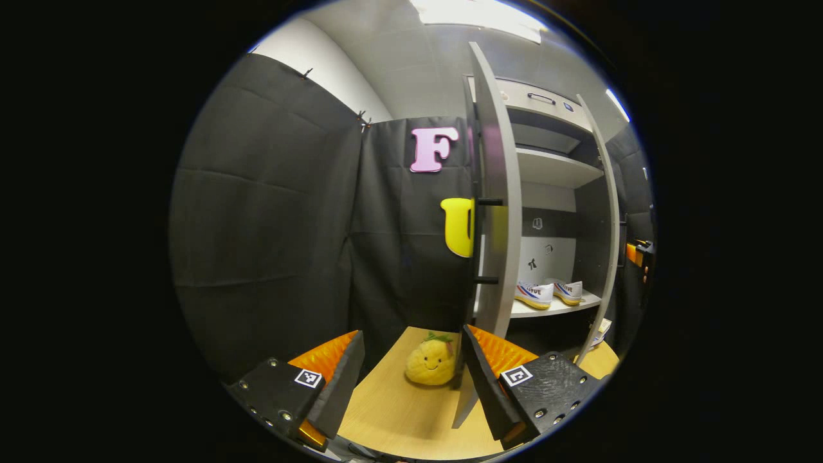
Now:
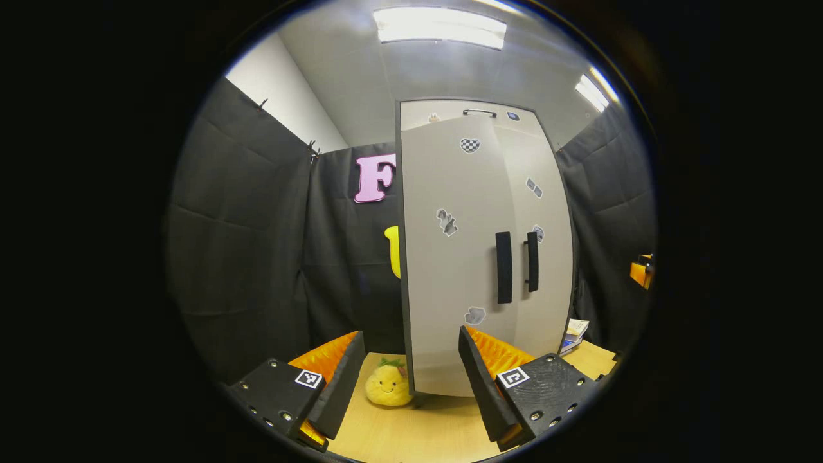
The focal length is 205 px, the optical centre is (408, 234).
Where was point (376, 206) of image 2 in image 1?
[432, 176]
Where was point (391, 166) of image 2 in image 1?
[449, 139]
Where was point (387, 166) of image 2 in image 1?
[444, 138]
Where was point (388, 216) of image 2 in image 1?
[444, 187]
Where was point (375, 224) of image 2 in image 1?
[431, 195]
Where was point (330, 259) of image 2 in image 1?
[381, 227]
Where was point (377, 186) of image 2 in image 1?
[434, 157]
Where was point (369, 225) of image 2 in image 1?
[425, 195]
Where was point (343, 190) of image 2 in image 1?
[398, 159]
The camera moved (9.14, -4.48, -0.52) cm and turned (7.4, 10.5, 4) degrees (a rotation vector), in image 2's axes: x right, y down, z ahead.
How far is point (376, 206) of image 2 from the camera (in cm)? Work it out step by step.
Same point in image 1: (432, 176)
Lens distortion: too large to triangulate
Depth ~ 121.3 cm
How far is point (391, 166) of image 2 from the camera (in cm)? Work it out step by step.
Same point in image 1: (449, 139)
Lens distortion: too large to triangulate
Depth ~ 124.8 cm
